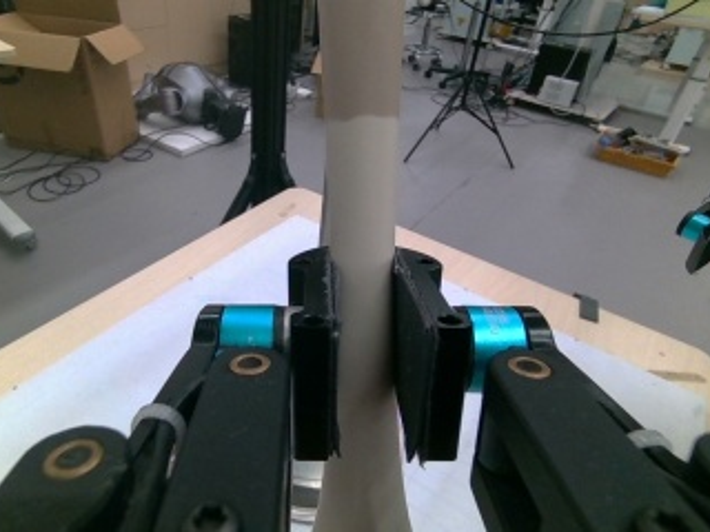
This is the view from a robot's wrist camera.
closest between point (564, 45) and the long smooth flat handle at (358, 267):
The long smooth flat handle at (358, 267)
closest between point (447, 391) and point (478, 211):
Point (447, 391)
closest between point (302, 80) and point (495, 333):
Point (495, 333)
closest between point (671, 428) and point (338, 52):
Point (338, 52)
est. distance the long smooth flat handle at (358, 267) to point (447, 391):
3 cm
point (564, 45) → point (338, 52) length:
374 cm
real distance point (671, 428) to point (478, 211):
173 cm
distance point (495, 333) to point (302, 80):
355 cm
